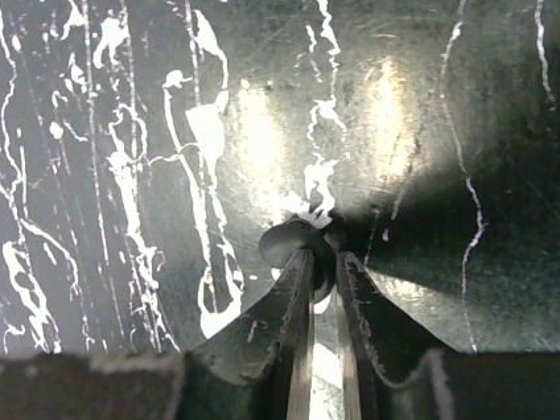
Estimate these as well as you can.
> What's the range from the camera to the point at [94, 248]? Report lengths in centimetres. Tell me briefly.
The camera sees the point at [94, 248] at a depth of 23 cm.
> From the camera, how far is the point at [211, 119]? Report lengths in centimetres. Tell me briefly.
The point at [211, 119] has a depth from the camera of 17 cm.
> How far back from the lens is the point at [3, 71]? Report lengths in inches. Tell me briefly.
From the lens, the point at [3, 71] is about 9 in away.
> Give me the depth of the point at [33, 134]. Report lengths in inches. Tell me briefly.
In camera coordinates, the point at [33, 134] has a depth of 9 in.
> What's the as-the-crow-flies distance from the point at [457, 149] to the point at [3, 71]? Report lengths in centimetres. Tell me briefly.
The straight-line distance between the point at [457, 149] and the point at [3, 71] is 19 cm.
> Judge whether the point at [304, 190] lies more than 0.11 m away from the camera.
Yes
